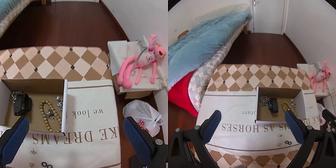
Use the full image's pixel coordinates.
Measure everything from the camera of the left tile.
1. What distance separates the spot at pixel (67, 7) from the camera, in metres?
1.623 m
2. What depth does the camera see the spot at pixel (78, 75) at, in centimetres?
35.2 cm
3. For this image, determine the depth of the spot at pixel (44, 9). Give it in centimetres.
156.3 cm
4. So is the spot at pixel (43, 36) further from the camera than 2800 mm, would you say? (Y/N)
N
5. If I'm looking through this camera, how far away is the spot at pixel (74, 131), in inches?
10.4 in
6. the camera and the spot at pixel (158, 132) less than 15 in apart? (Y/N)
N
